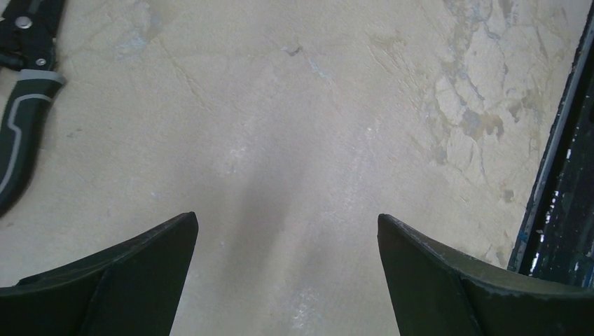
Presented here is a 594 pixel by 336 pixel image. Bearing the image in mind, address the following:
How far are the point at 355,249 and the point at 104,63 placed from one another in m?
0.223

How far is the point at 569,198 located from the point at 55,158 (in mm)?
429

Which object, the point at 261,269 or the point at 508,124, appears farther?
the point at 508,124

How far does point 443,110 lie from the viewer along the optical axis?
0.266 m

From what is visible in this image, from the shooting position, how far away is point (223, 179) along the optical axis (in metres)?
0.216

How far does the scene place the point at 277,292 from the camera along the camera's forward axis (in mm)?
220

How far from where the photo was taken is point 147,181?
0.667 feet

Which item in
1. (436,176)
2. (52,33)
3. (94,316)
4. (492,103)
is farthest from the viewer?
(492,103)

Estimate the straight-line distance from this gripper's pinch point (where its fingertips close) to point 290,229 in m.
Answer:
0.080

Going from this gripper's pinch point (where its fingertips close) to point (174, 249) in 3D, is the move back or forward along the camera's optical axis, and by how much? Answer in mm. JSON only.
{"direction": "back", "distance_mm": 26}

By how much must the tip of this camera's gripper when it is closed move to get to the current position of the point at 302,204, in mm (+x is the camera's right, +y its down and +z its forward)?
(9, 2, 80)

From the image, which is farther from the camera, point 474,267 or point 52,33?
point 52,33

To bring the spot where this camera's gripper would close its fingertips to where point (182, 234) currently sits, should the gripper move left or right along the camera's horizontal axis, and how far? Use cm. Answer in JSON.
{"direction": "left", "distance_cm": 4.4}

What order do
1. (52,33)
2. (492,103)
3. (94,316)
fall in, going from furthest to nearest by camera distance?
(492,103), (52,33), (94,316)

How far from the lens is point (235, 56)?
0.224 m

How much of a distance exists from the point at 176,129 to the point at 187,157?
0.021 m

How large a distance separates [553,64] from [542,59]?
1.4 centimetres

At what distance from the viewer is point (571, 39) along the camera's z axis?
1.024ft

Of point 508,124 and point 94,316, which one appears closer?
point 94,316

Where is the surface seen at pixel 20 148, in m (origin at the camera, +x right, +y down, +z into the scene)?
(-0.168, -0.012, 0.179)

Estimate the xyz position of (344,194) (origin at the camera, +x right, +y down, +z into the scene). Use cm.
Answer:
(3.4, 2.0, 23.7)

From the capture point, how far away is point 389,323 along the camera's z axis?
0.239m

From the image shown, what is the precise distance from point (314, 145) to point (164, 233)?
5.62 inches

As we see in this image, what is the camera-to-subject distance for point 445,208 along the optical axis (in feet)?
0.851

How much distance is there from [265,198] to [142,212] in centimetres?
8.3

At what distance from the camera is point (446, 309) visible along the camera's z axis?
7.9 cm

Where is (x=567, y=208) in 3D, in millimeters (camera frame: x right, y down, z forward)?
(257, 38, 288)
